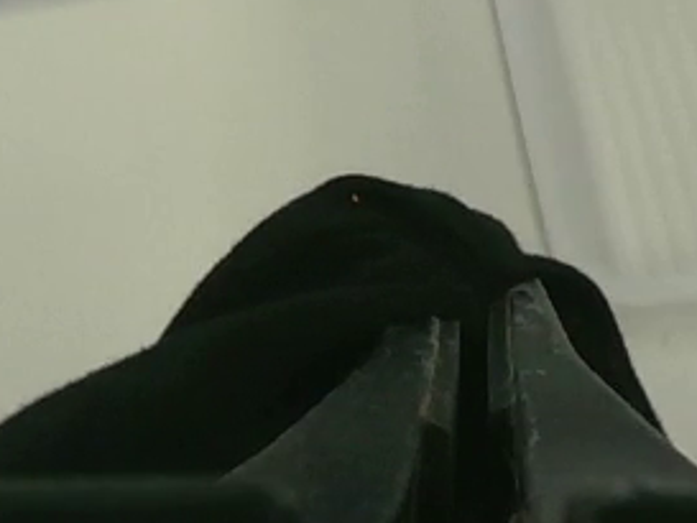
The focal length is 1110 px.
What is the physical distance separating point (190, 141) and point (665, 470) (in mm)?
618

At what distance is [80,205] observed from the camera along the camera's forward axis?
2.202 feet

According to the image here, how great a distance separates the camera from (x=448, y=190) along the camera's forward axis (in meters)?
0.637

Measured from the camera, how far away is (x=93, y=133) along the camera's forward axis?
2.272ft

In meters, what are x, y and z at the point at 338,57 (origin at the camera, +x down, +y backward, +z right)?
(-0.128, -0.689, -0.005)

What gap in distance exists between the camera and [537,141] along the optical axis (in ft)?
1.898

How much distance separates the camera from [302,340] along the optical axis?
0.430 feet

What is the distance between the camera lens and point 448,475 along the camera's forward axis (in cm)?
8.6

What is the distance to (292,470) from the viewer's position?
82 millimetres

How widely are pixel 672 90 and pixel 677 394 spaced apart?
7.33 inches

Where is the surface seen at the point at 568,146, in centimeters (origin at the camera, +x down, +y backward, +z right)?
(-6.5, -61.2, 12.5)

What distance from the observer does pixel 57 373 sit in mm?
624

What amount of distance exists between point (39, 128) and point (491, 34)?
285 mm

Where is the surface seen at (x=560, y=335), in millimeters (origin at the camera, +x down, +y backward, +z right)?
(8, -114, 22)

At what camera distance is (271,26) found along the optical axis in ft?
2.324

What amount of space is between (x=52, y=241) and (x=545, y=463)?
61.2 centimetres
